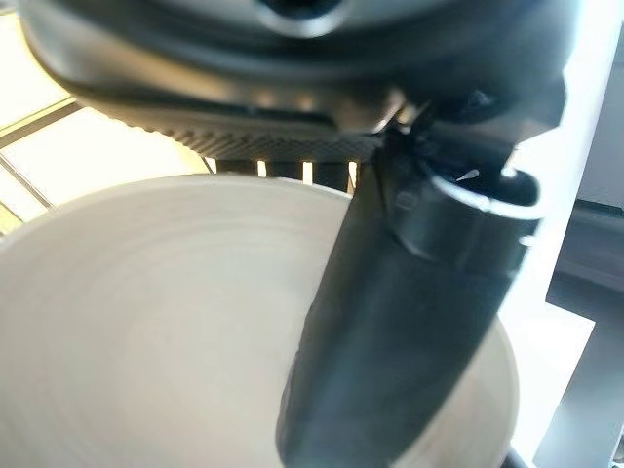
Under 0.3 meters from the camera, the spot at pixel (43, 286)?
yes

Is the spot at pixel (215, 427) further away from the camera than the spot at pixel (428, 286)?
yes

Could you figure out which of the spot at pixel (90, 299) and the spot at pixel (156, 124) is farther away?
the spot at pixel (90, 299)

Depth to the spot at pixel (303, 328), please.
0.11 meters

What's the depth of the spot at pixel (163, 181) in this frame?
0.09 meters

